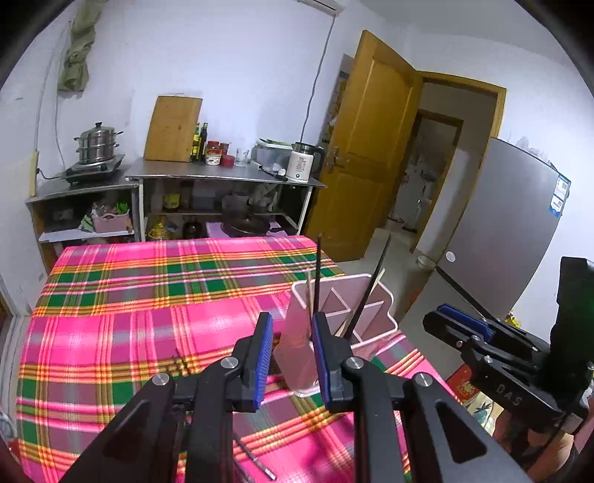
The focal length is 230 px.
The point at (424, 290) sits 1.13 meters from the camera.
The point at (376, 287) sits 0.35 meters from the camera.
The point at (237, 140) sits 1.42 meters from the camera.
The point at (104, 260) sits 0.40 meters from the camera.
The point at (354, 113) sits 1.30 meters from the camera.
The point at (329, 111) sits 1.58 meters from the camera.
